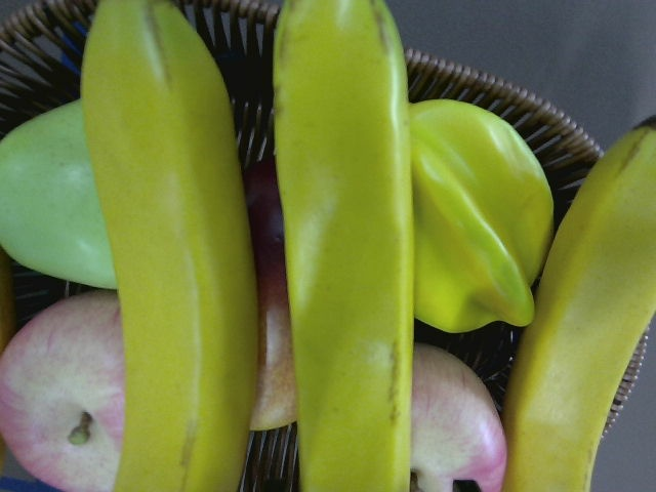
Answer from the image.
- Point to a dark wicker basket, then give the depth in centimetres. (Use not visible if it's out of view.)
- 492,97, 16.9cm
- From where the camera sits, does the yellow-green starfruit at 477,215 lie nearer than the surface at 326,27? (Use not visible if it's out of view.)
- No
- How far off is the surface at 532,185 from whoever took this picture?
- Around 17.1cm
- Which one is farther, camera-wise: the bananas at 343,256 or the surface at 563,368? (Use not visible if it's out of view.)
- The surface at 563,368
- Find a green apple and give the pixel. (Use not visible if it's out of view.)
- 51,205
